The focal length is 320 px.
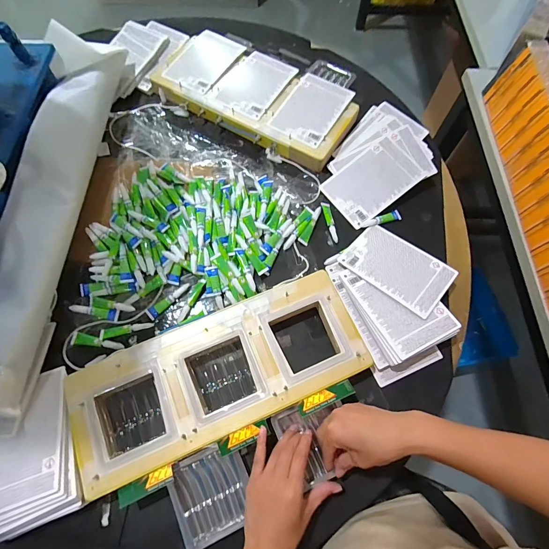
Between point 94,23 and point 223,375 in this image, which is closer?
point 223,375

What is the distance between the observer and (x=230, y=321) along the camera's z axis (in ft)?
1.62

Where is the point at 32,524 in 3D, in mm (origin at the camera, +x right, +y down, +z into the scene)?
(-309, 320, 411)

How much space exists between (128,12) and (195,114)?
1.88 m

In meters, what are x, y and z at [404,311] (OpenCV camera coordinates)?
(0.205, 0.058, 0.507)

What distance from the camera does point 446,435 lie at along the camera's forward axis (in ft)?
1.14

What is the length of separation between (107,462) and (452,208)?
0.70 meters

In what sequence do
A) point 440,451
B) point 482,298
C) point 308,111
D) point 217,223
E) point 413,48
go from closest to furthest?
1. point 440,451
2. point 217,223
3. point 308,111
4. point 482,298
5. point 413,48

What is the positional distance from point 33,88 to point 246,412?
0.63 metres

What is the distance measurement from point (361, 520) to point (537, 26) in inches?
36.53

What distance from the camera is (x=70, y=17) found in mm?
1808

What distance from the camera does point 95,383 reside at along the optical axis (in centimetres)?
46.4

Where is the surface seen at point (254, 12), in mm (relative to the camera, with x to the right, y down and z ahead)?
(-133, -1705, 2093)

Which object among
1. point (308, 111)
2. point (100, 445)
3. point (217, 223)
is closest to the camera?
point (100, 445)

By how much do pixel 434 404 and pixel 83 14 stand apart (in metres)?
2.54

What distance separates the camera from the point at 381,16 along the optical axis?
1.94 meters

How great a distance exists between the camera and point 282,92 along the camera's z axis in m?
0.67

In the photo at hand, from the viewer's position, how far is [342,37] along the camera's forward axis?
6.580 ft

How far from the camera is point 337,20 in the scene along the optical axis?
6.709 ft

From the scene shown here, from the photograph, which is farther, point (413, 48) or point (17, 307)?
point (413, 48)

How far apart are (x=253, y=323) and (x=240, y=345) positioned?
3.7cm

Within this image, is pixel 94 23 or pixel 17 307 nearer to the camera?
pixel 17 307

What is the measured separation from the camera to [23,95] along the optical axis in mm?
525
